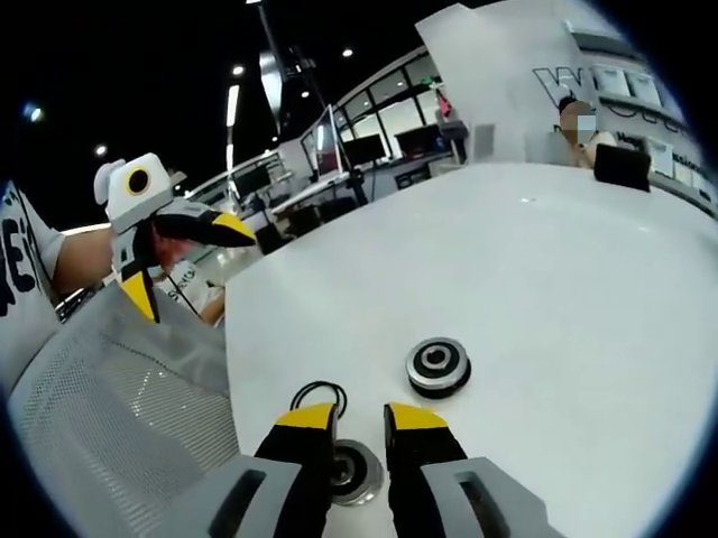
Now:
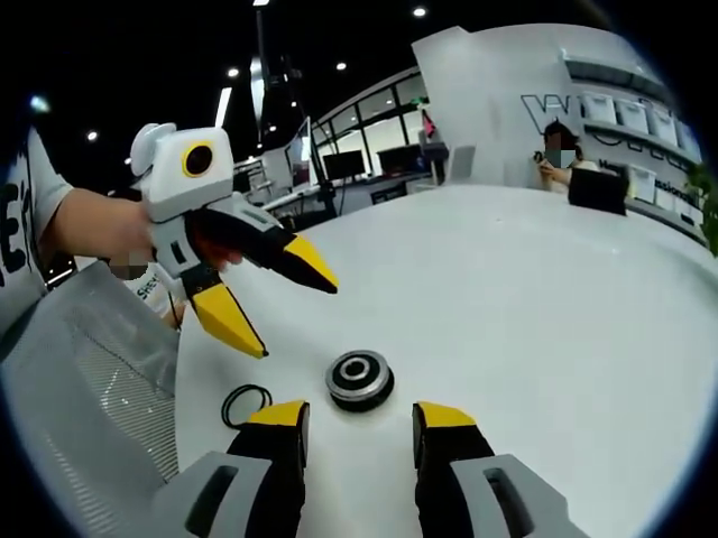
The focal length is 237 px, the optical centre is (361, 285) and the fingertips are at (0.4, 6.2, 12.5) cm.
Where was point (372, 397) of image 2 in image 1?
[451, 385]
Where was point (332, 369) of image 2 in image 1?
[412, 357]
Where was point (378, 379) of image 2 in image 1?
[458, 367]
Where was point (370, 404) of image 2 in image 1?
[449, 391]
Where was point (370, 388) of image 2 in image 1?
[451, 376]
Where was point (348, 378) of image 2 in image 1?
[429, 366]
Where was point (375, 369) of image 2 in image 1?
[455, 357]
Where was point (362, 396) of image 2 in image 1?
[443, 384]
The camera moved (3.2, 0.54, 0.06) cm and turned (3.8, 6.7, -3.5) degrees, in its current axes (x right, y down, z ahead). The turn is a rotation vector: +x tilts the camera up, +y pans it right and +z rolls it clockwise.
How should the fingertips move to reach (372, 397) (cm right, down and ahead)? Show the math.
In image 1: (451, 385)
Lens distortion: too large to triangulate
Estimated depth ≈ 13.2 cm
Right of the camera ≈ 0.7 cm
Down from the camera ≈ 6.8 cm
From the fingertips = (right, down, depth) - fingertips = (0.7, 6.8, 13.2) - (0.4, 6.2, 12.5) = (0.3, 0.6, 0.7) cm
Between the fingers? maybe
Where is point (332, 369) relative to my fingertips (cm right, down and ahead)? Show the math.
In image 1: (412, 357)
Lens distortion: small
Corrected for the turn = (412, 357) rotated by (-3.8, -6.7, 3.5) degrees = (379, 375)
Disparity in x = 379 - 332 = 47 px
Pixels from centre = 379 - 361 = 18 px
Depth = (focal length * move right - pixels from centre * move ahead) / disparity = (237 * 3.2 - 18 * 0.06) / 47 = (758.4 - 1.08) / 47 = 757.32 / 47 = 16.1 cm
Right of the camera ≈ -2.1 cm
Down from the camera ≈ 6.0 cm
From the fingertips = (right, down, depth) - fingertips = (-2.1, 6.0, 16.1) - (0.4, 6.2, 12.5) = (-2.5, -0.2, 3.6) cm
Between the fingers? no
